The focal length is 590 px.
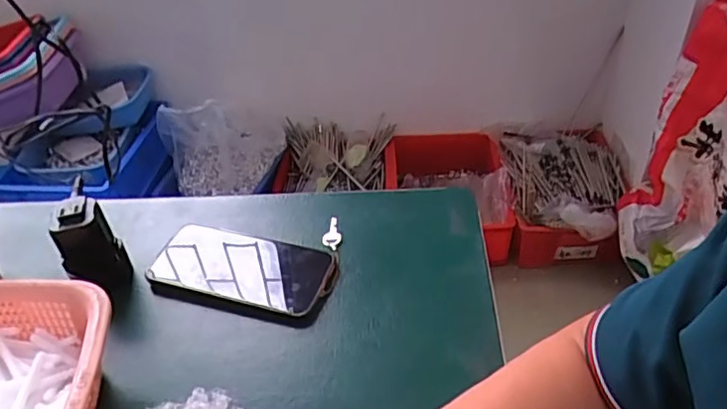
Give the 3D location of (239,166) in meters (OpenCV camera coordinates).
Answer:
(-0.320, -0.099, 1.528)

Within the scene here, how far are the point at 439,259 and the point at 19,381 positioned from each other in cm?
34.2

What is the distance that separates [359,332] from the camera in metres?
0.48

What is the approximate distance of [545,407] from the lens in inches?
13.72

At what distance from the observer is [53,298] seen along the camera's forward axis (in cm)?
44.2

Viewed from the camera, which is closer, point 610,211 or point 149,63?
point 610,211

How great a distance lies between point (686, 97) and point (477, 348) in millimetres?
960

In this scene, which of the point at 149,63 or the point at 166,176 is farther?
the point at 149,63

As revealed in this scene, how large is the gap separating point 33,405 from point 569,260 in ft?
4.22

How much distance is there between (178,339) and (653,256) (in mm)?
1088

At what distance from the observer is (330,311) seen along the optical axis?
49.8 cm

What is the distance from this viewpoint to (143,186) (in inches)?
60.72

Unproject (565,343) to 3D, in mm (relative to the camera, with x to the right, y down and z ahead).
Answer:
(134, 93, 392)

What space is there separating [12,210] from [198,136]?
0.84 metres

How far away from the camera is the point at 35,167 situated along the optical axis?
4.627 feet

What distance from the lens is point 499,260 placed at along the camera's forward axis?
1.46 m

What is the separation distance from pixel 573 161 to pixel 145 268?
1.24 metres

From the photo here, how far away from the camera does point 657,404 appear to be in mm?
320

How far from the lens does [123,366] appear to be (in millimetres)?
479

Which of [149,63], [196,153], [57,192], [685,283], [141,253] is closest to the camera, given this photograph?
[685,283]

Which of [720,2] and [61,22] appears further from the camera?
[61,22]

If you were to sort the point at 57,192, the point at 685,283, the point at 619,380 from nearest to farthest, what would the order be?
the point at 685,283 < the point at 619,380 < the point at 57,192

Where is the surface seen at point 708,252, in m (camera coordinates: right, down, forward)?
(0.174, 0.024, 0.297)
